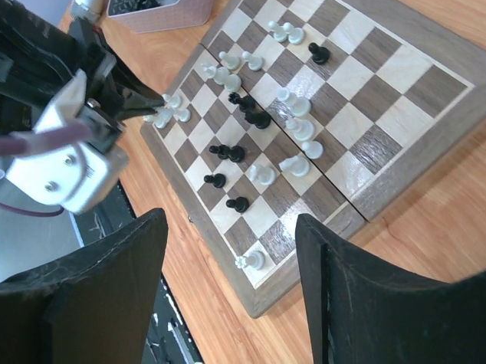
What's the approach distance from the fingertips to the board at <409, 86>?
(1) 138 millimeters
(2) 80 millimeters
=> (1) 138 millimeters
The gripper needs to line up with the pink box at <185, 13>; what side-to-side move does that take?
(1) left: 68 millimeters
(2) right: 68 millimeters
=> (1) left: 68 millimeters
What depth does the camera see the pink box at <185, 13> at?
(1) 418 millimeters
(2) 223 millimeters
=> (1) 418 millimeters
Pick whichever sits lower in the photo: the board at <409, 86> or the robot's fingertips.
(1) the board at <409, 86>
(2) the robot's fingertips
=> (2) the robot's fingertips
